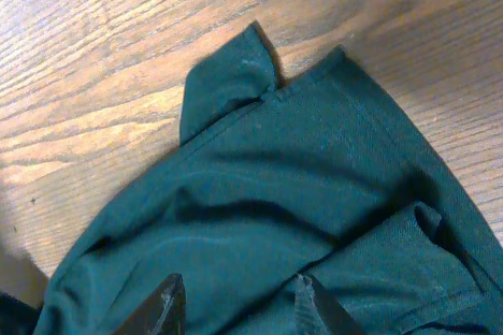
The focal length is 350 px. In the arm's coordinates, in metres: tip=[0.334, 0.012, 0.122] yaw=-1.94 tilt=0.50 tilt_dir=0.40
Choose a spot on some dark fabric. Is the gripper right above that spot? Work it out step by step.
Dark fabric: pixel (304, 186)
Where the gripper would land: (316, 215)
Error right in the image ~ -0.008 m
Error up in the image ~ 0.018 m
Image right, in the arm's axes = (cos(yaw), sin(yaw)) = (cos(-1.94), sin(-1.94)) = (-0.361, -0.933)
Image up, in the arm's axes = (-sin(yaw), cos(yaw)) = (0.933, -0.361)
Move = error right * image right + error up * image up = -0.008 * (-0.361, -0.933) + 0.018 * (0.933, -0.361) = (0.020, 0.001) m
New position = tip + move = (0.334, 0.012) + (0.020, 0.001) = (0.354, 0.013) m
Length of the move = sqrt(0.020**2 + 0.001**2) = 0.02002 m
Lined up (within 0.02 m)? 0.02002 >= 0.02, so no
